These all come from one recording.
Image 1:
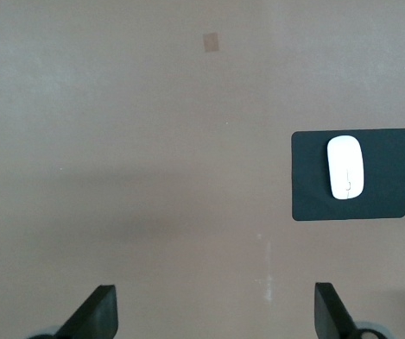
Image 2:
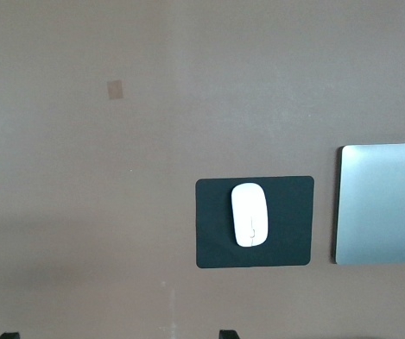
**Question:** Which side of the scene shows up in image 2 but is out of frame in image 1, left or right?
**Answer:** right

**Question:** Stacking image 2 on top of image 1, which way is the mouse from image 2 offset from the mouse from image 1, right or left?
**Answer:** left

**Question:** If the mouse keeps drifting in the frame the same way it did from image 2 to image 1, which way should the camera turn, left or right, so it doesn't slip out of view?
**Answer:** right

